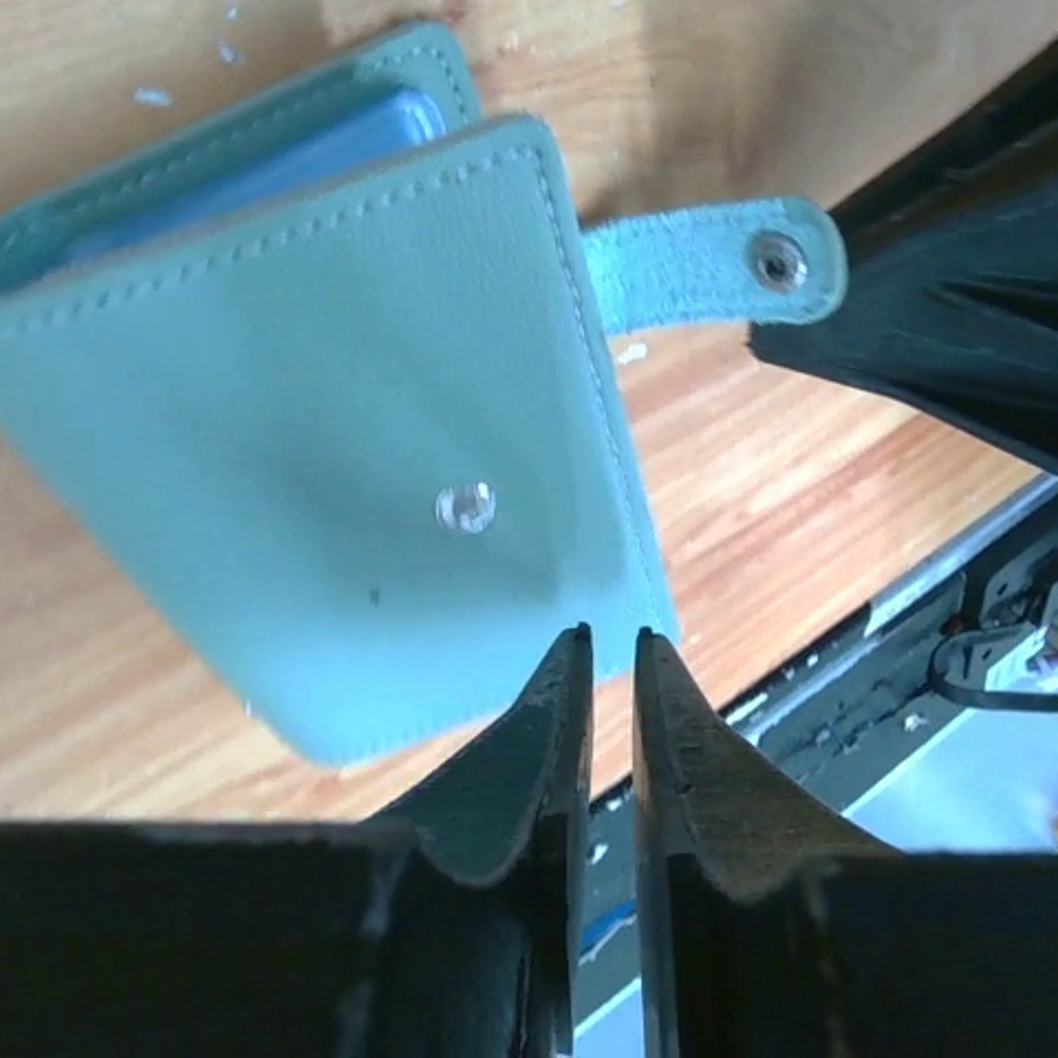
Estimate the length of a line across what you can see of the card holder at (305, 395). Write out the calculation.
Physical size ≈ 10.6 cm
Edge pixels: (222, 114), (675, 617)
Apparent size = √((675 − 222)² + (617 − 114)²) = 677 px
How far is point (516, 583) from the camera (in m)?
0.154
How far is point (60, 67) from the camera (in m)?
0.111
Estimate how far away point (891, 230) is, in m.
0.147
